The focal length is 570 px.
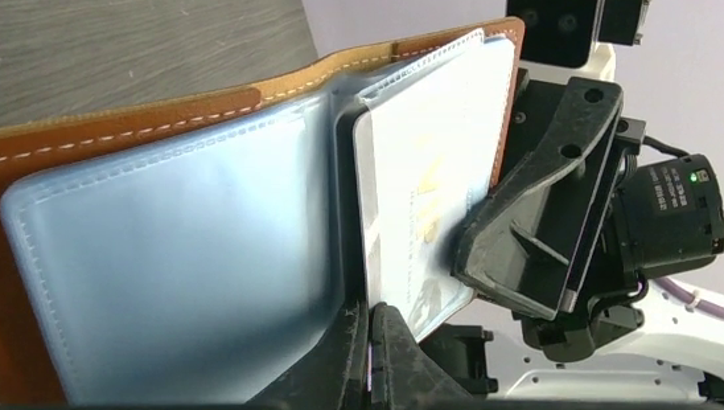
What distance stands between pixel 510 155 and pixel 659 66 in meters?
0.527

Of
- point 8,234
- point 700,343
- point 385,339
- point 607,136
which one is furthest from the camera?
point 700,343

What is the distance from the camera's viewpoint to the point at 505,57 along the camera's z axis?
0.548 ft

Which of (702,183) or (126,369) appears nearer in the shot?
(126,369)

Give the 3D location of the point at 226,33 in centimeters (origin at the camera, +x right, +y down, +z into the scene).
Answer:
(-11.2, -14.1, 48.5)

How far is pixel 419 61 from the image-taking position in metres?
0.138

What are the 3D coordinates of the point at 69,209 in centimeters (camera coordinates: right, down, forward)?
(-4.3, 0.1, 8.5)

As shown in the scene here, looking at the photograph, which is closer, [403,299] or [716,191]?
[403,299]

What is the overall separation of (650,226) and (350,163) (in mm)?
233

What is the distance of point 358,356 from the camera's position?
10.0cm

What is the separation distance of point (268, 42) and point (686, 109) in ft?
1.622

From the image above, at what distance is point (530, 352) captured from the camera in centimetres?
49.3

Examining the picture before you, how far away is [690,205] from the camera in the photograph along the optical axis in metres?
0.291

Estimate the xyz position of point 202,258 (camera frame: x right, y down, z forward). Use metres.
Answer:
(-0.028, 0.010, 0.102)

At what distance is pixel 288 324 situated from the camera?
12.6 cm

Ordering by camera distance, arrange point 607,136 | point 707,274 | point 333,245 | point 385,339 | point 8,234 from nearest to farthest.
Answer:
point 8,234, point 385,339, point 333,245, point 607,136, point 707,274

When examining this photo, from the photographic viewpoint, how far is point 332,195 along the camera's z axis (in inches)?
4.99

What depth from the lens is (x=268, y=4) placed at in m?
0.586

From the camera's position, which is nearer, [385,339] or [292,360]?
[385,339]

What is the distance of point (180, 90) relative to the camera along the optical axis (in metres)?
0.402

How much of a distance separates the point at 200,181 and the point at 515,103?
0.188 metres

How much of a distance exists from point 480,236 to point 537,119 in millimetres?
98

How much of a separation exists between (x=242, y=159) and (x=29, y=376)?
0.163 ft
